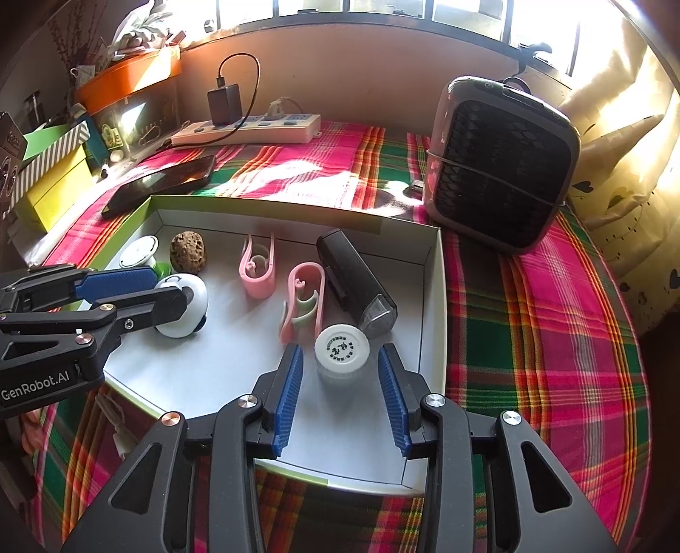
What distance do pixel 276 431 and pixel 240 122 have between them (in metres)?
0.43

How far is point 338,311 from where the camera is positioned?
15.2 cm

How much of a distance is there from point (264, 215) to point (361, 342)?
0.370 feet

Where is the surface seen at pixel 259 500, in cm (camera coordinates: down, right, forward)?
(10.3, -3.8, 9.0)

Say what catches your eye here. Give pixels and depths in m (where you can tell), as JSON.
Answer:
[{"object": "white bottle", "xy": [341, 353], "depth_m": 0.121}, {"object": "white tray", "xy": [429, 272]}, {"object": "pink clips", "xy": [300, 298], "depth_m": 0.150}]

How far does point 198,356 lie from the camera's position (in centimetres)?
13.5

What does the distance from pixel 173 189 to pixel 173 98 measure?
1.312ft

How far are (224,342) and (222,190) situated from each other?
0.17 m

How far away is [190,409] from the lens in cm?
11.5

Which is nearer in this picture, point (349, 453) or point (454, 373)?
point (349, 453)

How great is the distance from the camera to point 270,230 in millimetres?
186

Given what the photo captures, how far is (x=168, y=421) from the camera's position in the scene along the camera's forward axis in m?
0.06

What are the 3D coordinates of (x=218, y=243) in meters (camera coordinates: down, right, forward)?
(-0.034, -0.095, 0.190)

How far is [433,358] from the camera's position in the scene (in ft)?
0.38

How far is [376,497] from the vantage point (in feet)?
0.31

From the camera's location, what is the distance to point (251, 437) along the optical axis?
0.07 meters

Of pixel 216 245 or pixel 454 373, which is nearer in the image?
pixel 454 373

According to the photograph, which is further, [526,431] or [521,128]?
[521,128]
